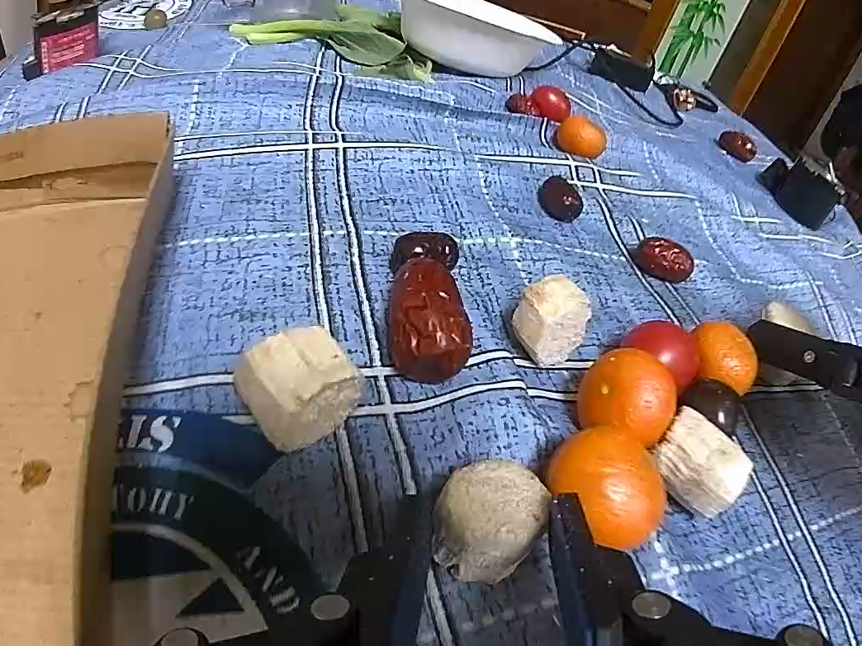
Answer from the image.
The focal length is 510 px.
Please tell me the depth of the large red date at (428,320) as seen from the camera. 15.1 cm
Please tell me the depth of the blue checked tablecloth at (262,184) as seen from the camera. 20.7 cm
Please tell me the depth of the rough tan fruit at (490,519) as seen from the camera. 11.8 cm
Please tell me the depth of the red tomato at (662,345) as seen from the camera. 17.7 cm
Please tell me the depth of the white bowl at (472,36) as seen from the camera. 32.0 cm
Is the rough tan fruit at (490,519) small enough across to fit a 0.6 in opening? No
